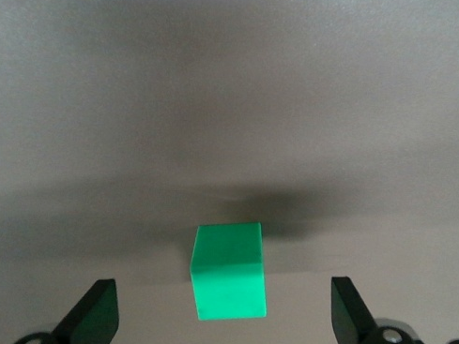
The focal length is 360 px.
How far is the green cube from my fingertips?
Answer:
1.7 cm
